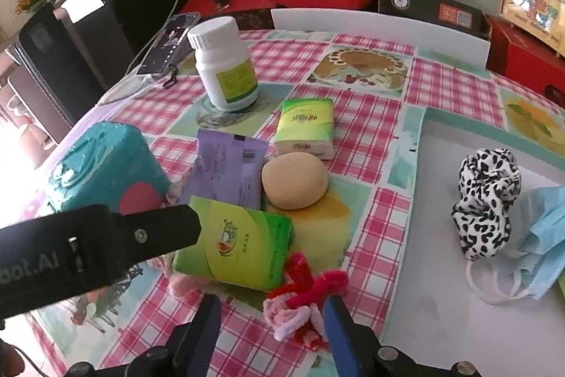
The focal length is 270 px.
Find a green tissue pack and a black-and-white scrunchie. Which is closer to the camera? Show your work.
Green tissue pack: pixel (241, 247), depth ≈ 15.5 cm
Black-and-white scrunchie: pixel (486, 231), depth ≈ 12.1 cm
Compare the depths: 12.1 < 15.5
Answer: black-and-white scrunchie
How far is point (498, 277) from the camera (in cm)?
13.5
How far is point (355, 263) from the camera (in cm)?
16.9
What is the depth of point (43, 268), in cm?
4.9
